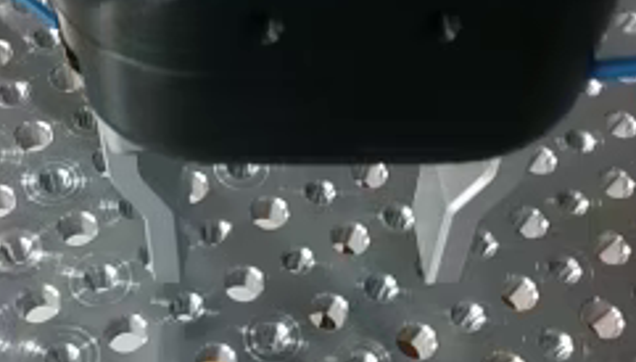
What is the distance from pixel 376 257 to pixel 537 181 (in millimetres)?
50

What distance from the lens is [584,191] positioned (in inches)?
8.26

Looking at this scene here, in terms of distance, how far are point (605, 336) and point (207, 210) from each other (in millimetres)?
96

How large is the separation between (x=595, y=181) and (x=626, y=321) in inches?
1.52

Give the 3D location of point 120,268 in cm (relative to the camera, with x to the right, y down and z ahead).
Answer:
(-4.4, 1.9, 17.6)

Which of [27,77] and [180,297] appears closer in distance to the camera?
[180,297]

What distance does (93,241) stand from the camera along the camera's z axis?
0.178 meters

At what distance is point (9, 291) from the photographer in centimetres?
16.8

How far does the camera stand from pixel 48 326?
16.6cm

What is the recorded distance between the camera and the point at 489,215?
0.658 feet

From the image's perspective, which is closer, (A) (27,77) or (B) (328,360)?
(B) (328,360)

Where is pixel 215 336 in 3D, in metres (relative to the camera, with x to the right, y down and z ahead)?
(-0.022, 0.034, 0.171)

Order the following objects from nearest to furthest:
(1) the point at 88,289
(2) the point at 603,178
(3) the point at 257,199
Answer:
(1) the point at 88,289
(3) the point at 257,199
(2) the point at 603,178

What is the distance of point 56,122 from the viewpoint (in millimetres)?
194

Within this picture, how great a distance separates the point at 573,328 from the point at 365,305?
48 mm

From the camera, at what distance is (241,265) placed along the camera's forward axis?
0.181 meters

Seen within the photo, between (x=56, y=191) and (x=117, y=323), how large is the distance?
3.7 cm

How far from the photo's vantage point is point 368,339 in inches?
6.95

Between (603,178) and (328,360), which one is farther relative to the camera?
(603,178)

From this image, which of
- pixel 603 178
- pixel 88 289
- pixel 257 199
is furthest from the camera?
pixel 603 178

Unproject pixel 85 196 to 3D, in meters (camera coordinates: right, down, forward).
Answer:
(-0.054, 0.004, 0.184)

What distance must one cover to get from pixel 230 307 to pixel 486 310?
5.9cm

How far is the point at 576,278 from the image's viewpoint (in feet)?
0.640
